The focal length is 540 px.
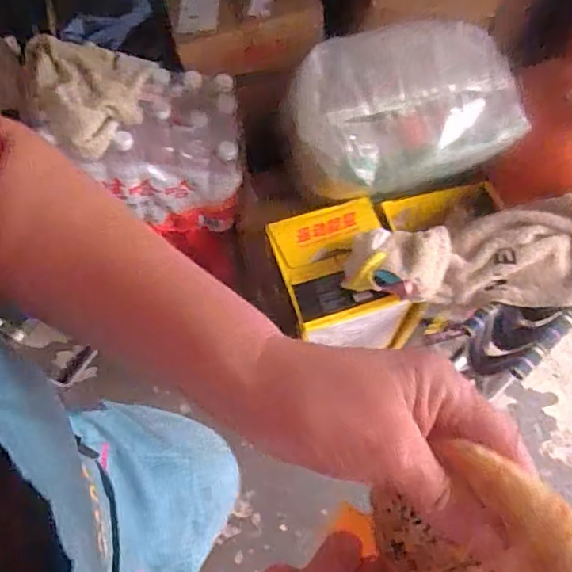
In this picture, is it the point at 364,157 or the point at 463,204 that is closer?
the point at 364,157

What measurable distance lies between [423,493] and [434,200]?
0.966 meters

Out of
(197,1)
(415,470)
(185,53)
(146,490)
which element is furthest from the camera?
(185,53)

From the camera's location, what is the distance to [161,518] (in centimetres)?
58.4

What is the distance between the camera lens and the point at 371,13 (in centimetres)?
102.9

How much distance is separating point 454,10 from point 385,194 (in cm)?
37.3

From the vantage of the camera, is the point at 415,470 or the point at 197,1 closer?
the point at 415,470

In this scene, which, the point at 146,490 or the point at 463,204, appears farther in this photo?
the point at 463,204

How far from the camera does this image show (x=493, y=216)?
38.69 inches

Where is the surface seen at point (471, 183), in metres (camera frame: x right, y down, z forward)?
(0.369, -0.204, 1.066)

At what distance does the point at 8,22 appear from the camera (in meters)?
0.890

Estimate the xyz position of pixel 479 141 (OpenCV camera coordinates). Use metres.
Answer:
(0.314, -0.234, 0.869)

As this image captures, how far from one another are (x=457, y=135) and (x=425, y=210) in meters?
0.269

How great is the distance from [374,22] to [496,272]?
0.537m

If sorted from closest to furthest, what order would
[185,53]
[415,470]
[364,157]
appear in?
[415,470]
[364,157]
[185,53]

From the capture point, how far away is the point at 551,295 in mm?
924

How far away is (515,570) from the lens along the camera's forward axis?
205 millimetres

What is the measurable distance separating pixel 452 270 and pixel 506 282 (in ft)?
0.305

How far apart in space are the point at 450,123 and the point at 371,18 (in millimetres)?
320

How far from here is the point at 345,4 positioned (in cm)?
101.6

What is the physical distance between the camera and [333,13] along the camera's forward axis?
103.3 cm

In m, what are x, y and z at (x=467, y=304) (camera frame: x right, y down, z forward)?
(0.324, 0.033, 0.960)

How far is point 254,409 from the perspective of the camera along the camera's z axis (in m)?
0.221
